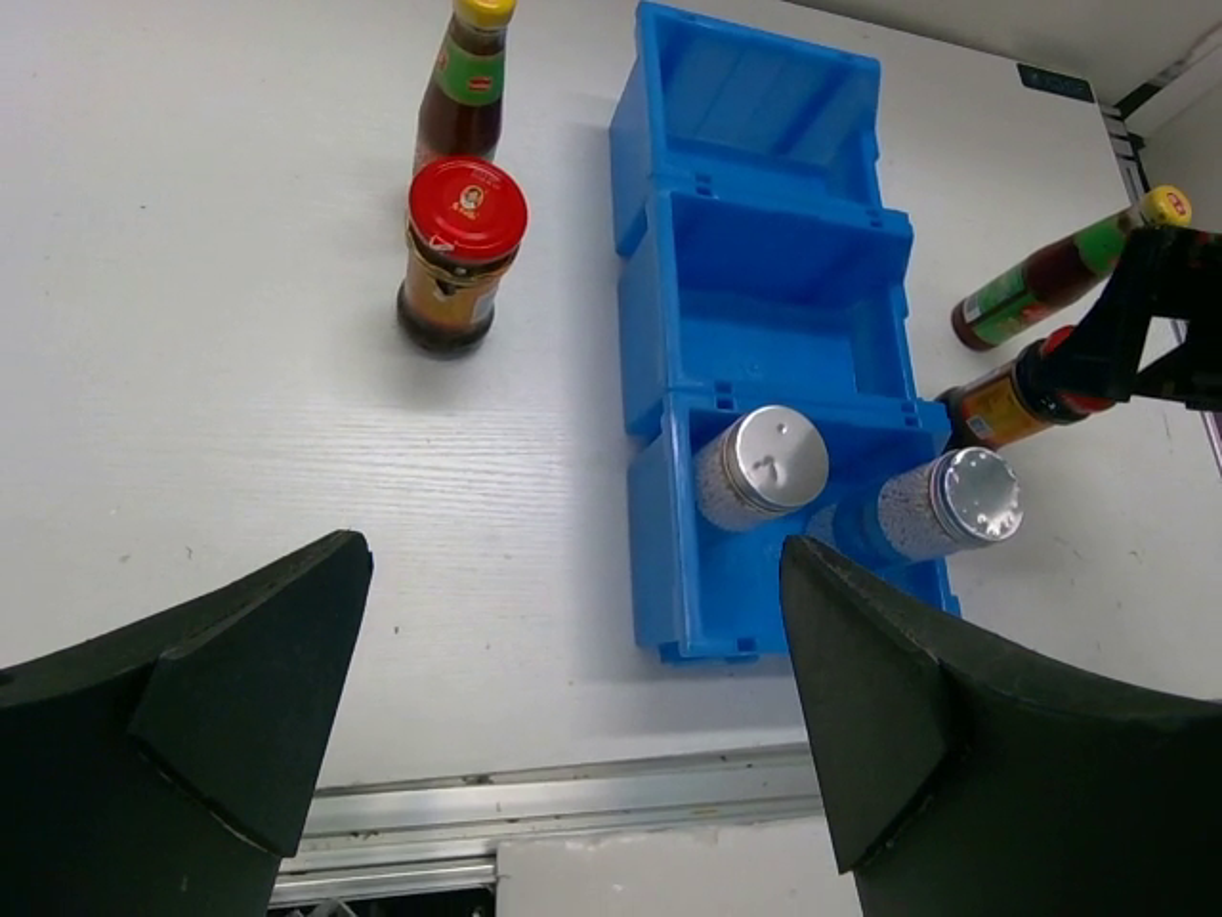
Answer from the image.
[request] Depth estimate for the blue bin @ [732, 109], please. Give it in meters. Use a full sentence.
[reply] Along the camera's viewing axis, the blue bin @ [732, 109] is 0.619 m out.
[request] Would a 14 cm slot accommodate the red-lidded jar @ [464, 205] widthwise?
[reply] Yes
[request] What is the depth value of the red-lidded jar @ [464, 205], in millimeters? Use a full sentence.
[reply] The estimated depth of the red-lidded jar @ [464, 205] from the camera is 408 mm.
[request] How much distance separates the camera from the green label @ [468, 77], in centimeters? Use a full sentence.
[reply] The camera is separated from the green label @ [468, 77] by 42.4 cm.
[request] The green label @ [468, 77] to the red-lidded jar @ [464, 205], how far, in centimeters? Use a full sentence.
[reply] A straight line from the green label @ [468, 77] to the red-lidded jar @ [464, 205] would be 8.1 cm long.
